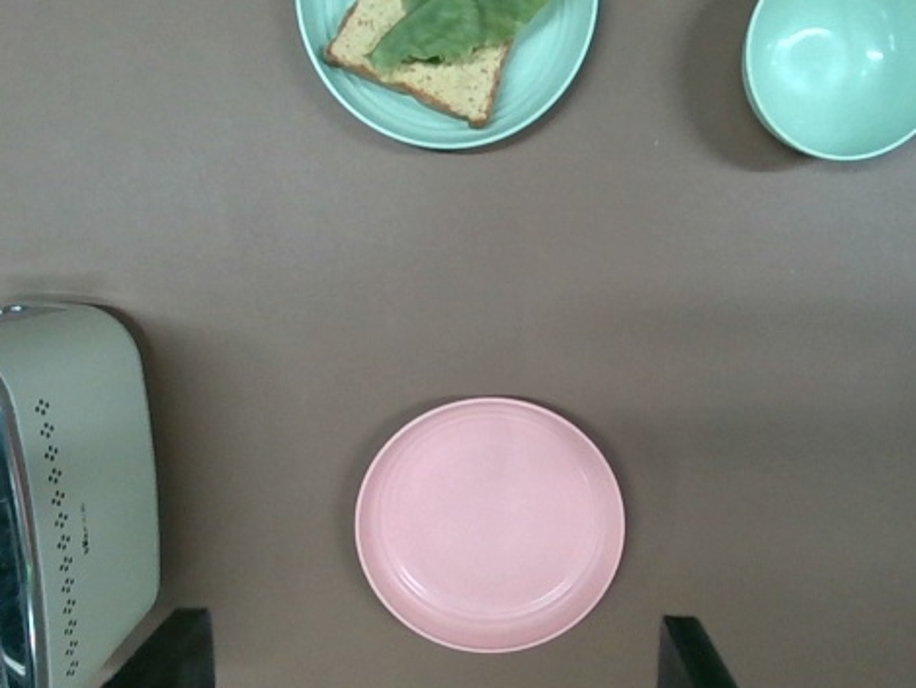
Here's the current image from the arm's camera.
Should a centred tool travel towards or away from the left side of the frame to grab the toaster? towards
Suppose the toaster gets nudged to the left in the picture; would it end up more centred? no
